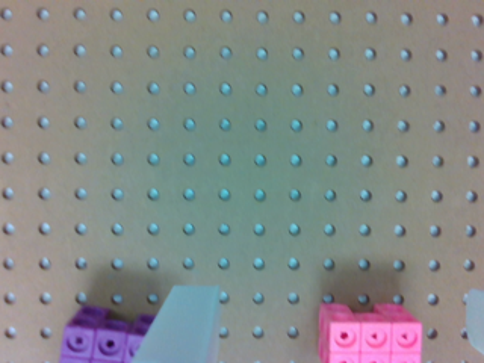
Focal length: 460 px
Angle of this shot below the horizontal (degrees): 88
